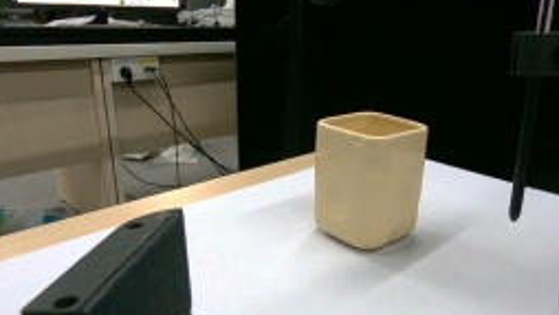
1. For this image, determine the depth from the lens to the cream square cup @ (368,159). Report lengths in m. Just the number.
0.401
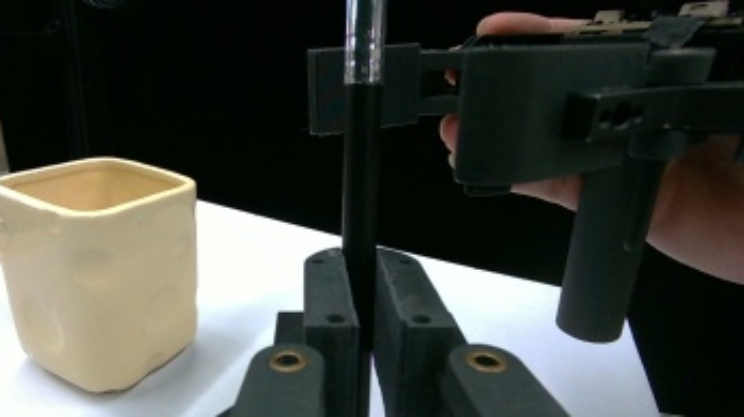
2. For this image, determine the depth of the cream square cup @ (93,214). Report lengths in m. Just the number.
0.207
